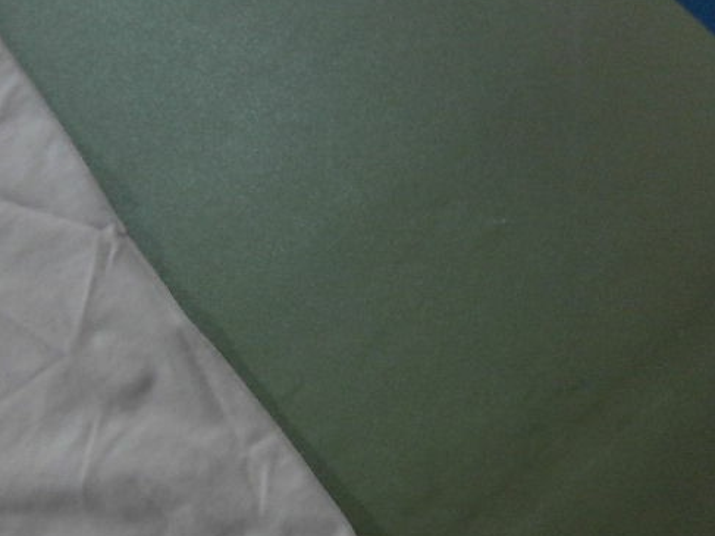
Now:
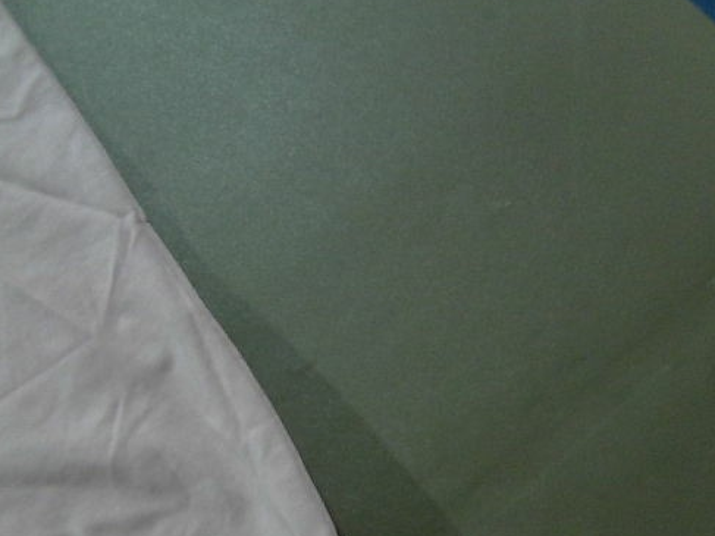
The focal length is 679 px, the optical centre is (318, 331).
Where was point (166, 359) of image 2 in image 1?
[146, 377]
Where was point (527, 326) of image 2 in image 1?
[524, 349]
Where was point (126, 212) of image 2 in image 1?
[106, 224]
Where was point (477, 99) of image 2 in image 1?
[472, 112]
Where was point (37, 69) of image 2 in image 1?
[14, 76]
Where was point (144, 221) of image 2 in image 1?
[124, 233]
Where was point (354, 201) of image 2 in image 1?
[344, 217]
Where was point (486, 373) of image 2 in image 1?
[481, 398]
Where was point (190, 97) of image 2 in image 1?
[174, 107]
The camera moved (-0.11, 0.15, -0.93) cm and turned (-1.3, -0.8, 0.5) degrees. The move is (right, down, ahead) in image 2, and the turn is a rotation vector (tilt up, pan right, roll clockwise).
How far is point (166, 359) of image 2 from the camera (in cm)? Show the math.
Match in image 1: (146, 377)
Lens distortion: small
With the camera's turn undone = (146, 377) rotated by (1.3, 0.8, -0.5) degrees = (157, 363)
Parallax in x = 157 - 166 = -9 px, too small to triangulate
Estimated depth: about 19.7 cm
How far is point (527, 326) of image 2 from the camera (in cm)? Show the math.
Match in image 1: (524, 349)
Lens distortion: small
With the camera's turn undone = (524, 349) rotated by (1.3, 0.8, -0.5) degrees = (534, 332)
Parallax in x = 534 - 527 = 7 px, too small to triangulate
Estimated depth: about 19.0 cm
